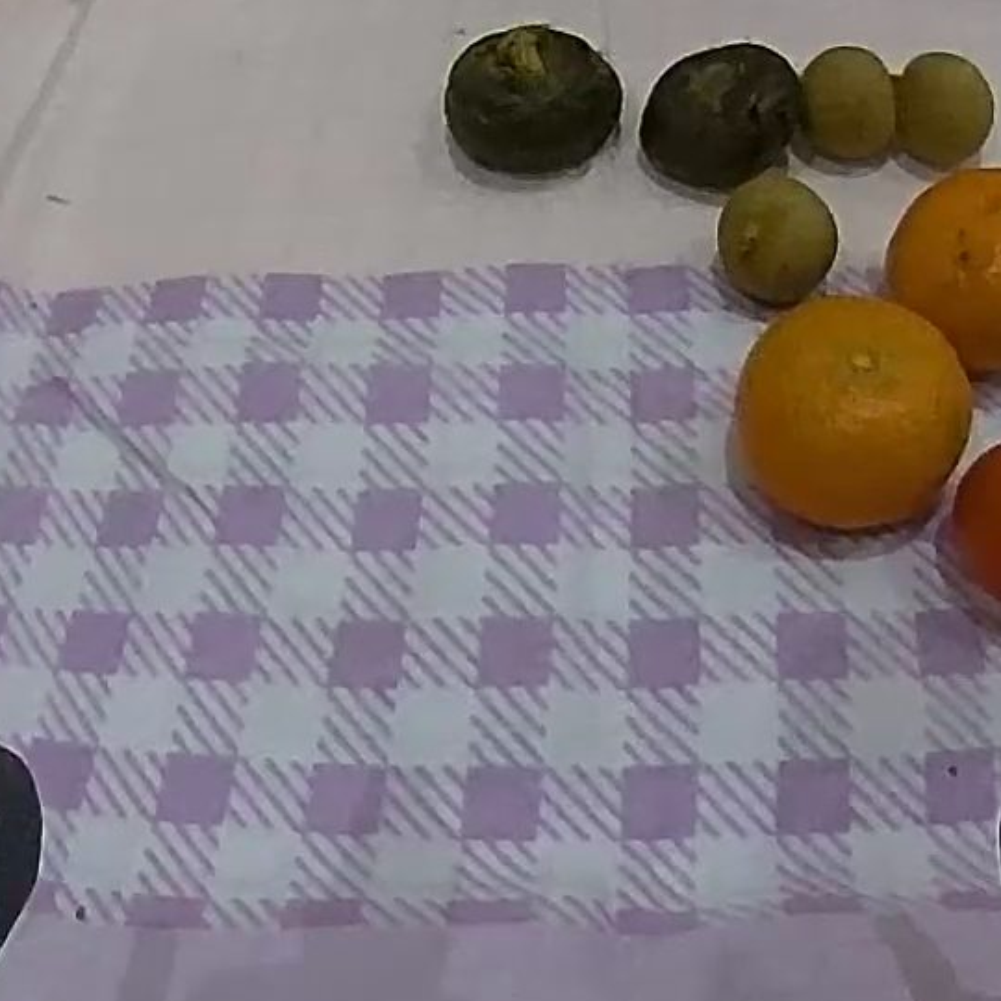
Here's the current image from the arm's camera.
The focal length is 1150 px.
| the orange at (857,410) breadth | 41 millimetres |
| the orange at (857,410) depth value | 186 millimetres |
